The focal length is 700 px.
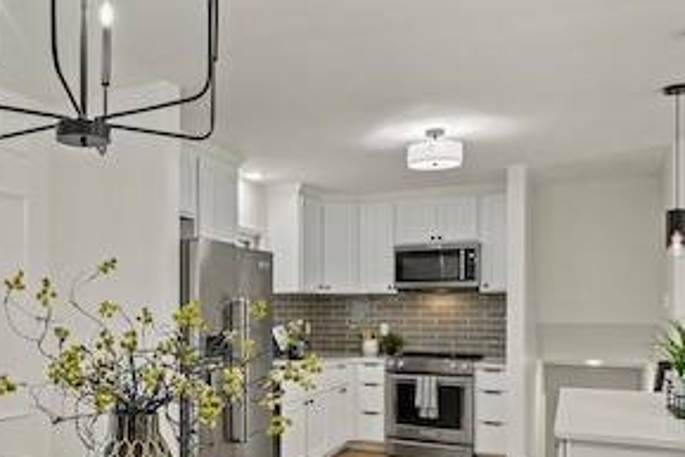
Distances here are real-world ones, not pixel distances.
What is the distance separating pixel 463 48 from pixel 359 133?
137 cm

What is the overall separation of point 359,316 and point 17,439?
4181 millimetres

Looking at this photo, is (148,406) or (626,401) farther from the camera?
(626,401)

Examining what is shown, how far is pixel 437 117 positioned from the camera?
13.7ft

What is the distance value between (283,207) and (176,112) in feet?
8.78

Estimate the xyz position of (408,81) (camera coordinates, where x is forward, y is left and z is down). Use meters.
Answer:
(3.52, -0.28, -0.67)

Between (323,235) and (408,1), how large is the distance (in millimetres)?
4157

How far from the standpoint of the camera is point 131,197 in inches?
130

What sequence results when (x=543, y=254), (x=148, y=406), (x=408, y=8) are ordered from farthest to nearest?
(x=543, y=254), (x=408, y=8), (x=148, y=406)

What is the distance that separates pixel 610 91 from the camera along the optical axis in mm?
3809

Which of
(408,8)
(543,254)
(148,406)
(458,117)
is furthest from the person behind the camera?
(543,254)

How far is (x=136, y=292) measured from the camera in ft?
10.5

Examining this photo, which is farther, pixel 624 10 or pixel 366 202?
pixel 366 202

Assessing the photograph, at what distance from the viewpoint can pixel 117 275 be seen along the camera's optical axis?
3259 millimetres

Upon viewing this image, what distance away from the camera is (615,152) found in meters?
5.16

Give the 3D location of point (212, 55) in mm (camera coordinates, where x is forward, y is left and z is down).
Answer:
(1376, 259, -329)

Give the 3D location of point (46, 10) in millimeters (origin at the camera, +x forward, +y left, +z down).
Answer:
(2470, 1068, -779)

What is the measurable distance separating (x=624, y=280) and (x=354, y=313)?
7.58 feet

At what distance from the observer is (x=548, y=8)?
9.13 ft

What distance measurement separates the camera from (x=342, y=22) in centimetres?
278

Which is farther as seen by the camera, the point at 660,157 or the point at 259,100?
the point at 660,157

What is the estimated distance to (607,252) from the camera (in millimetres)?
6214

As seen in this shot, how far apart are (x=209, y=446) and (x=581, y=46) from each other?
250 centimetres
